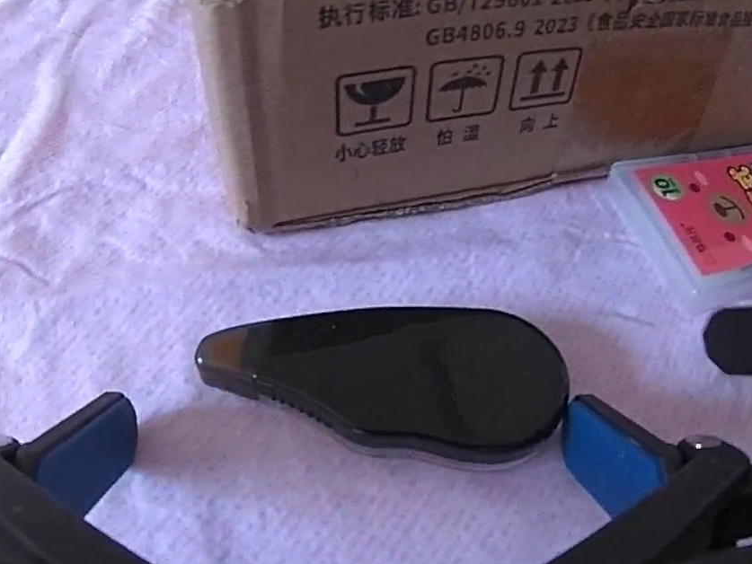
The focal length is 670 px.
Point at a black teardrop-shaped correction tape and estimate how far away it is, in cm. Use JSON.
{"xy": [470, 386], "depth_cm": 14.4}
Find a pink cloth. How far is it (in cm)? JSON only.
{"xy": [10, 236], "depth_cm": 19.2}
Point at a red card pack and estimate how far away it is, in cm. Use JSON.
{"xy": [734, 224], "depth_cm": 18.7}
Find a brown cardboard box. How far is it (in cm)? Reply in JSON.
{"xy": [749, 30], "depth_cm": 17.5}
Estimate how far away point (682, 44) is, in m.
0.175
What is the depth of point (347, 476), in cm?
14.6
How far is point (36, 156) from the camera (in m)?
0.216
